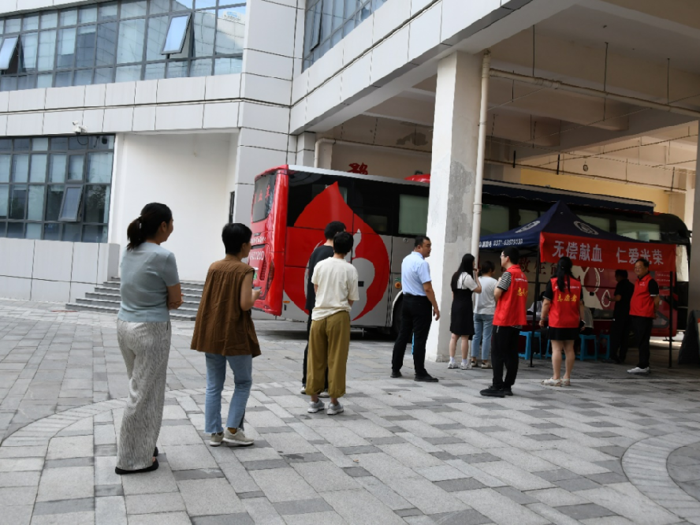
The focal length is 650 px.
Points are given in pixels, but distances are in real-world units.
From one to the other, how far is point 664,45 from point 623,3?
304 cm

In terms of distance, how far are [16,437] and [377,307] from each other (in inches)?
313

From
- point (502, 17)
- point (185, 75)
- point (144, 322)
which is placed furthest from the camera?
point (185, 75)

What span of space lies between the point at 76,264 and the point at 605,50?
13641mm

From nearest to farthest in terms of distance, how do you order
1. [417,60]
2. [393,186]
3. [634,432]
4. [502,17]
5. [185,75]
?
[634,432] < [502,17] < [417,60] < [393,186] < [185,75]

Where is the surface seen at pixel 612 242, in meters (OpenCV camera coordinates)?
(4.17, -0.32, 10.31)

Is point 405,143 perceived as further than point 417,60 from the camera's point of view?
Yes

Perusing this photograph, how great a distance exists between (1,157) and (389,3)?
13.6 m

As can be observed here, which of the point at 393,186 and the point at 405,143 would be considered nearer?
the point at 393,186

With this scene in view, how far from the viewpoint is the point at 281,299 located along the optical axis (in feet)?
37.5

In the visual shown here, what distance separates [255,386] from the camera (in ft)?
22.9

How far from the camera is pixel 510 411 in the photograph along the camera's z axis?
636 cm

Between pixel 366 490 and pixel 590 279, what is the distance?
34.6 ft

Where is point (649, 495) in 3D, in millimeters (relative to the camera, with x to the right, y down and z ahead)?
(1887, 1469, 4079)

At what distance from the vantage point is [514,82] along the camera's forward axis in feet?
42.8

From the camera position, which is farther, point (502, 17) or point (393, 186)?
point (393, 186)

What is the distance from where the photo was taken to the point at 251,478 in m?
4.05

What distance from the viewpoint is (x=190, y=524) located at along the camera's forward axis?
3.32 m

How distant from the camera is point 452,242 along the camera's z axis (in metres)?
9.49

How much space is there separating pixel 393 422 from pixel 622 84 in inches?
354

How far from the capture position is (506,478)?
4.26 meters

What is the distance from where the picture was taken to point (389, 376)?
8109mm

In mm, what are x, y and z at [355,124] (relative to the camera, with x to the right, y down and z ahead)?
(133, -3543, 16720)
